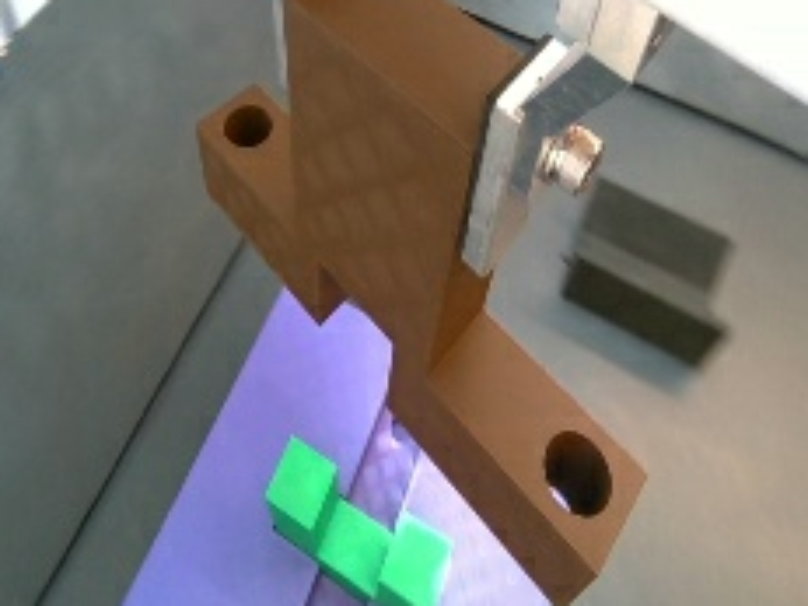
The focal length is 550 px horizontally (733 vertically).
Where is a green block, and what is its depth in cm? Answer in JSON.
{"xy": [410, 579], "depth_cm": 28.4}
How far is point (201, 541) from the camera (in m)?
0.343
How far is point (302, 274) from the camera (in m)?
0.212
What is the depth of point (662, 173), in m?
0.543
